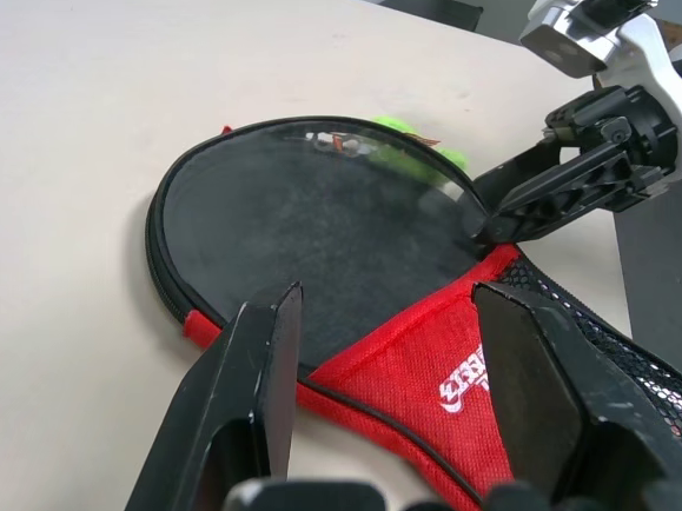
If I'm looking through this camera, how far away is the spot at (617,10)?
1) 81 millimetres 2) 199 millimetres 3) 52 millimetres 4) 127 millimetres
2
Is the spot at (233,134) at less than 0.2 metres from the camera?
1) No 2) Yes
1
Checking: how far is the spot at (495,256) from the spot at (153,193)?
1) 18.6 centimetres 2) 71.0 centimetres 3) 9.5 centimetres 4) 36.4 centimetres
1
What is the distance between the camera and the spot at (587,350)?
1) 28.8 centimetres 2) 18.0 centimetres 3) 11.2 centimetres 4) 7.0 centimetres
4
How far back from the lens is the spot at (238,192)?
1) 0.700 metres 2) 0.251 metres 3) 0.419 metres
2
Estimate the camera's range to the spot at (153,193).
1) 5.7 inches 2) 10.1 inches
2
